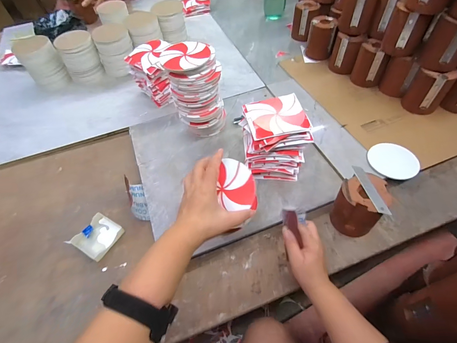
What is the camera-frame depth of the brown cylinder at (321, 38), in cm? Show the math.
Opposite edges: (325, 15), (316, 61)
Actual span across the line of sight ≈ 14.2 cm
Span in the image = √((325 - 316)² + (61 - 15)²) = 47 px
Focal length ≈ 260 px
Depth = focal length × actual span / span in the image = 260 × 14.2 / 47 = 78.6 cm
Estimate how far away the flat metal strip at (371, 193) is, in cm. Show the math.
Opposite edges: (355, 166), (386, 214)
Actual span across the line of sight ≈ 9.7 cm
Span in the image = √((386 - 355)² + (214 - 166)²) = 57 px
Depth = focal length × actual span / span in the image = 260 × 9.7 / 57 = 44.2 cm
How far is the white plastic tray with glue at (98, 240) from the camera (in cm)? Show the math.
Opposite edges: (110, 219), (82, 251)
Actual span across the line of sight ≈ 8.7 cm
Span in the image = √((110 - 82)² + (251 - 219)²) = 43 px
Depth = focal length × actual span / span in the image = 260 × 8.7 / 43 = 52.6 cm
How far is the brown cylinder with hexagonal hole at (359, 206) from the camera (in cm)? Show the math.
Opposite edges: (379, 177), (338, 231)
Actual span across the line of sight ≈ 12.2 cm
Span in the image = √((379 - 338)² + (231 - 177)²) = 68 px
Depth = focal length × actual span / span in the image = 260 × 12.2 / 68 = 46.6 cm
